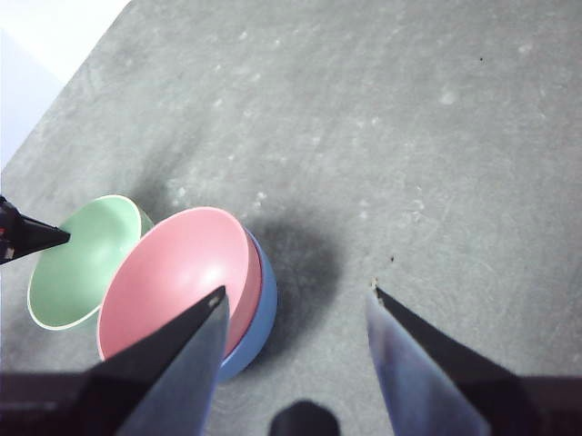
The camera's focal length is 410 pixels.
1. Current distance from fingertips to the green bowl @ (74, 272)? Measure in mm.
424 millimeters.
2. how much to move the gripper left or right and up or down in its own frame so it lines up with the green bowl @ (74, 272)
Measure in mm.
255 millimeters to the left, then 157 millimeters down.
